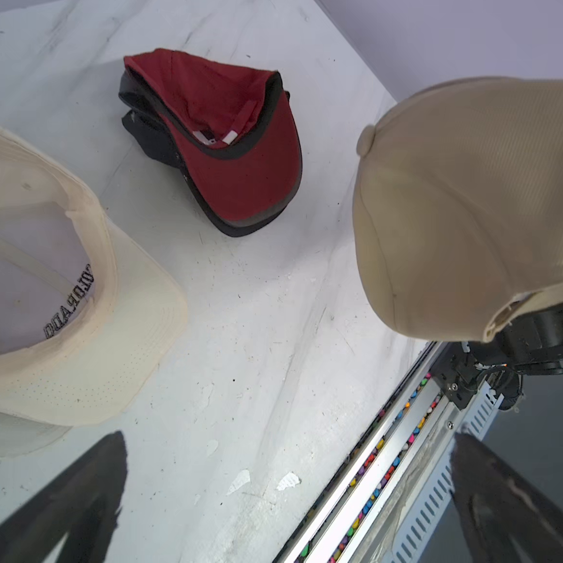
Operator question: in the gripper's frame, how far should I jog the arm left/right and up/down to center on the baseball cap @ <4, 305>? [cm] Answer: Left by 29 cm / down by 9 cm
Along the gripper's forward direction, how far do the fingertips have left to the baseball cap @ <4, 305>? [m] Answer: 0.21 m
